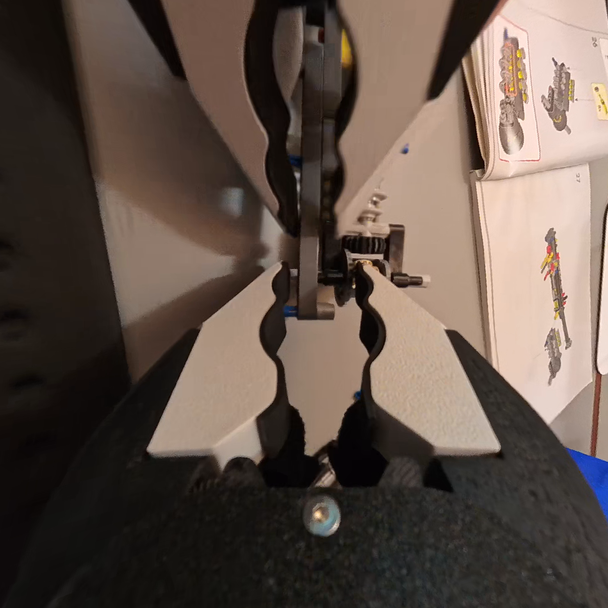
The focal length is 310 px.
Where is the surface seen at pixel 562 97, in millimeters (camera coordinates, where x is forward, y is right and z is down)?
(243, 217, -172)

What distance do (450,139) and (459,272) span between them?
9.5 cm

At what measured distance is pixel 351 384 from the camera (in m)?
0.195

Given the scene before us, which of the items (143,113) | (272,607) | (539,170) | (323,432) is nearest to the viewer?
(272,607)

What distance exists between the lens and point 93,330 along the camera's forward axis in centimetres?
11.8

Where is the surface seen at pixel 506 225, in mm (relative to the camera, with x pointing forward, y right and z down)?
(246, 168, -64)

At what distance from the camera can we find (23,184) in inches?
4.02

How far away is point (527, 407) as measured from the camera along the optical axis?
0.068 meters

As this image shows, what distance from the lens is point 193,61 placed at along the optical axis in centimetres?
8.3

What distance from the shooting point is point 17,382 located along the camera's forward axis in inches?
4.21

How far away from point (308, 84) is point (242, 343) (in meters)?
0.111

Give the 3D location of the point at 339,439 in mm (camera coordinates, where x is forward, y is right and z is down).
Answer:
(193, 23, 83)

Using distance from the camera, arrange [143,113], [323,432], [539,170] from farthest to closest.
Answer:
[539,170], [323,432], [143,113]

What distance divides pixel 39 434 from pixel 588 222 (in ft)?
1.503

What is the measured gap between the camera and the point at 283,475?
176 mm

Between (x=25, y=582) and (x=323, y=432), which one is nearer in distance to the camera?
(x=25, y=582)

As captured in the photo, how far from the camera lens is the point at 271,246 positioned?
0.528ft

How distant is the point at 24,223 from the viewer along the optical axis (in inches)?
4.06

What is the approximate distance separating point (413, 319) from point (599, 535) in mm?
59

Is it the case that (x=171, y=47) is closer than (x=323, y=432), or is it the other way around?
(x=171, y=47)

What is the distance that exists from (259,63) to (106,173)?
0.253 ft

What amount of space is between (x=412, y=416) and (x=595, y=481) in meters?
0.375

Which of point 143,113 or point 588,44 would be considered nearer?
point 143,113
